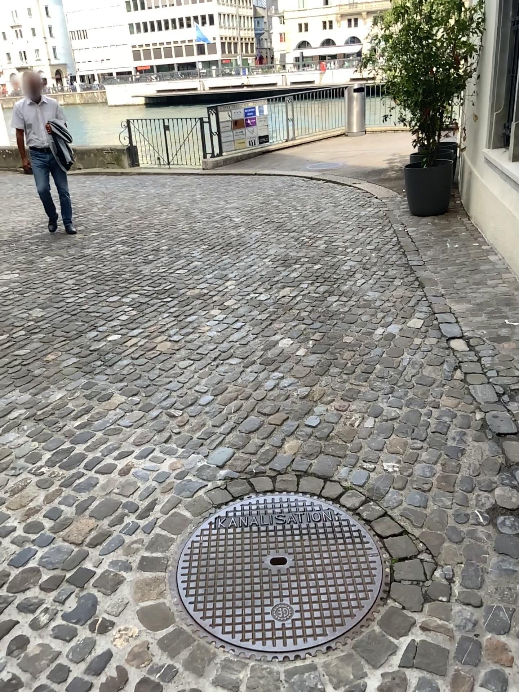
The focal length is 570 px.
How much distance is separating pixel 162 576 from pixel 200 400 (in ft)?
3.85

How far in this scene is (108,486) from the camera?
237 cm

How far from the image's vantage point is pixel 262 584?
6.14ft

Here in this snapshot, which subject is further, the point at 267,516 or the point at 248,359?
the point at 248,359

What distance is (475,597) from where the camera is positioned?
1757mm

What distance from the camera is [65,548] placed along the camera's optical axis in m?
2.05

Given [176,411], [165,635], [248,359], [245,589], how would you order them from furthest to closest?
1. [248,359]
2. [176,411]
3. [245,589]
4. [165,635]

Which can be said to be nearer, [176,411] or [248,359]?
[176,411]

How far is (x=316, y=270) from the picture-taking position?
4930 millimetres

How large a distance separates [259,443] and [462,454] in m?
0.88

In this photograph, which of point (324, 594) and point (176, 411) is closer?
point (324, 594)

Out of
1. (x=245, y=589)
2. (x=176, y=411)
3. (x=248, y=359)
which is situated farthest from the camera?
(x=248, y=359)

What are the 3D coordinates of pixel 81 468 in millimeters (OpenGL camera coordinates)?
(-773, -563, -2504)

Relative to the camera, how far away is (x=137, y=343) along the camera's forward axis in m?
3.72

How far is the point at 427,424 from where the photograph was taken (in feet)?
8.77

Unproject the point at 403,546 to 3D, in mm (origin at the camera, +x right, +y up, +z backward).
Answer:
(497, -715, -1977)

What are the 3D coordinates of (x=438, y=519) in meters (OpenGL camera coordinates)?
(0.65, -0.66, -2.09)

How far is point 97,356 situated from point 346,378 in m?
1.55

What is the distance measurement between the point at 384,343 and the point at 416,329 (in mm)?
305

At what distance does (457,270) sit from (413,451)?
265 cm

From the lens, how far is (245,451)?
2.56m

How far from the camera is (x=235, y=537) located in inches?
81.4

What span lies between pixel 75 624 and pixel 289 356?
199 cm
